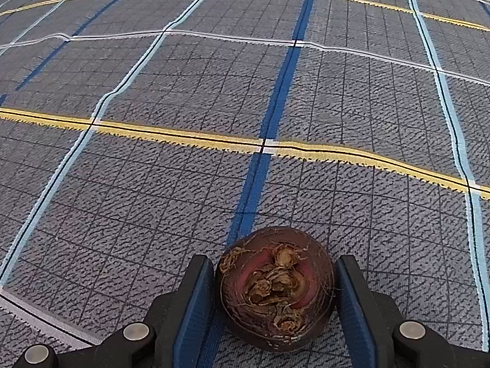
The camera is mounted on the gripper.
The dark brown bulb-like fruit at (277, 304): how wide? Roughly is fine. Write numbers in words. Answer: Four centimetres.
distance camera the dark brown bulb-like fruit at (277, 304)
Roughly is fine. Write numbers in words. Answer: Ten centimetres.
